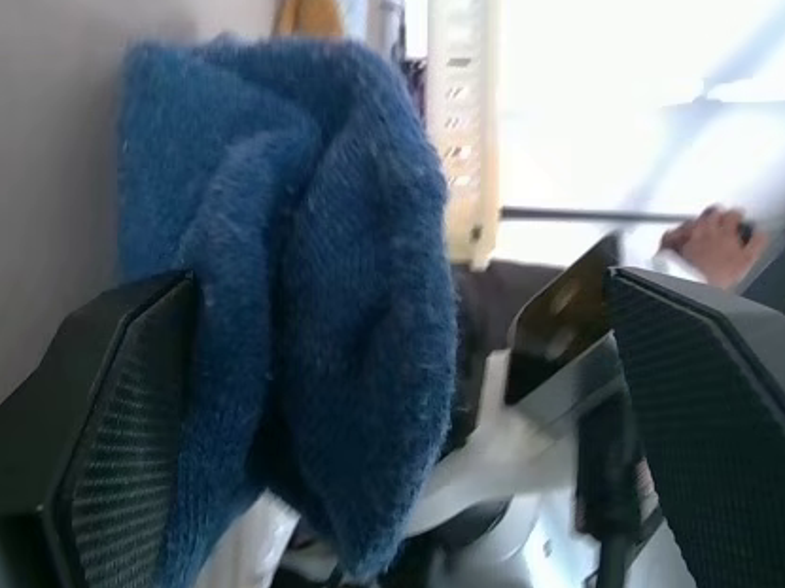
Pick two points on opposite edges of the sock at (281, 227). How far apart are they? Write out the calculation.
True size: about 7.9 cm
Edge pixels: (268, 41), (301, 514)
Size in pixels = sqrt((301 - 268)^2 + (514 - 41)^2) = 474 px
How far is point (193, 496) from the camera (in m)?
0.105
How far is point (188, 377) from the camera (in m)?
0.101
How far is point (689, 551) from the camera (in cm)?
8.2
